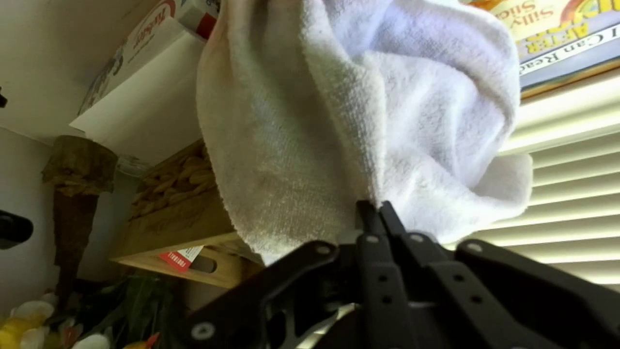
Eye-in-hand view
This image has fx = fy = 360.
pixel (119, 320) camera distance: 574 mm
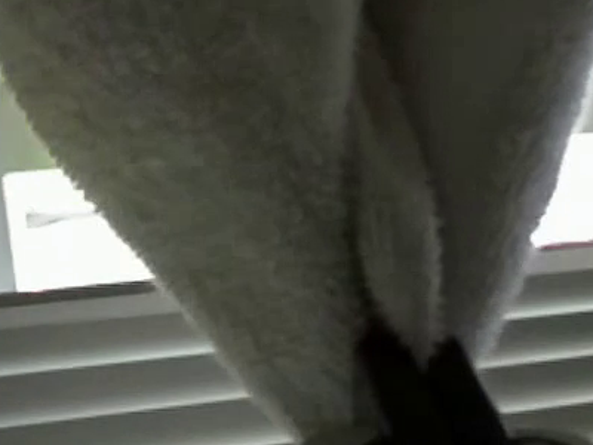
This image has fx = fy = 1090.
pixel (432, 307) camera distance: 151 mm
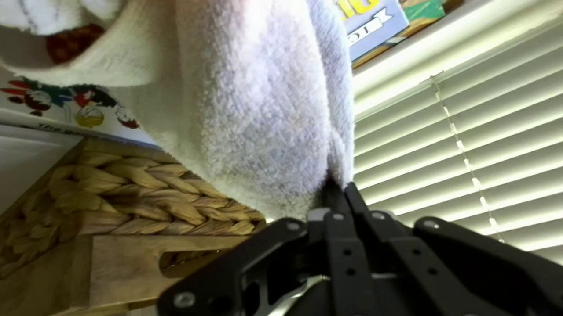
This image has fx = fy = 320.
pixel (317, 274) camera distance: 127 mm
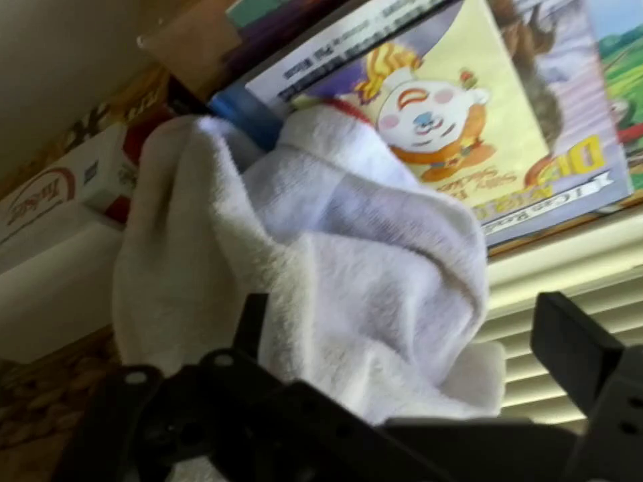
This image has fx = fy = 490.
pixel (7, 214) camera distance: 323 mm
